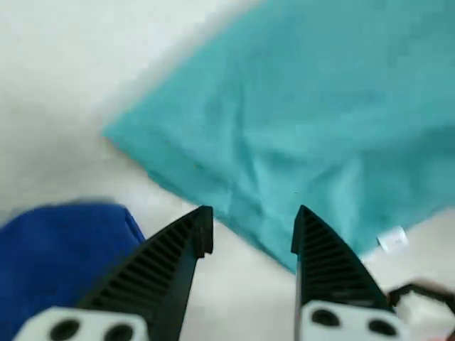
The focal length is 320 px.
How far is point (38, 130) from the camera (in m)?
0.125
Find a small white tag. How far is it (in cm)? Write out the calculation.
Location: (392, 241)
Endpoints: (380, 246), (405, 234)
Apparent size = √((405 − 380)² + (246 − 234)²) = 28 px
Physical size ≈ 1.7 cm
Distance = focal length × physical size ÷ apparent size = 320 × 1.7 ÷ 28 = 19.4 cm
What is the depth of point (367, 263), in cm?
21.5
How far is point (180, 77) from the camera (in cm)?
12.0
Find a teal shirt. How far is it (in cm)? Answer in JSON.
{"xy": [320, 128], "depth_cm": 14.1}
